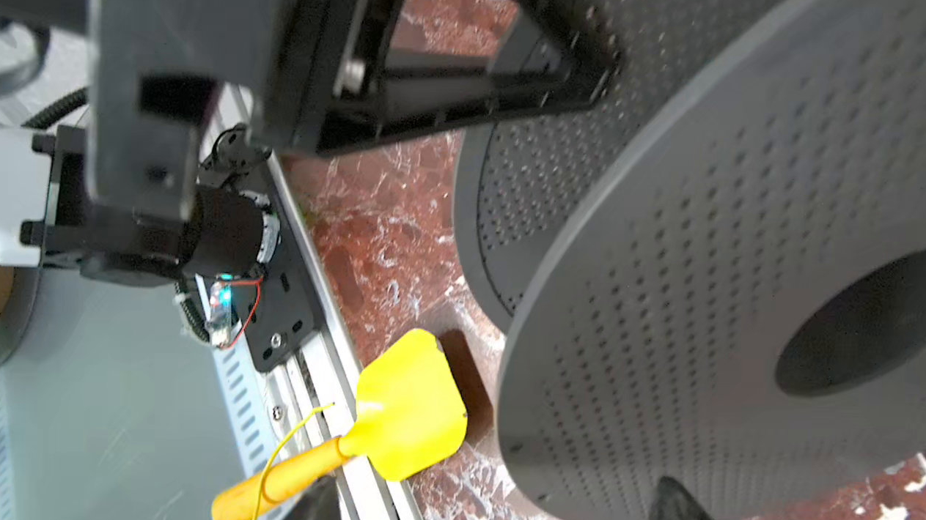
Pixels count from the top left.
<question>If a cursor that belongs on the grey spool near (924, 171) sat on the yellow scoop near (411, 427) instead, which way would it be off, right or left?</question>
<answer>left</answer>
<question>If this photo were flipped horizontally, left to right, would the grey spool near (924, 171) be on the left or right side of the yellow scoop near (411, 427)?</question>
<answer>left</answer>
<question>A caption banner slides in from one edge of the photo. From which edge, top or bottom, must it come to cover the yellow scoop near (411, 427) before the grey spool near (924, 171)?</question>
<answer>bottom</answer>
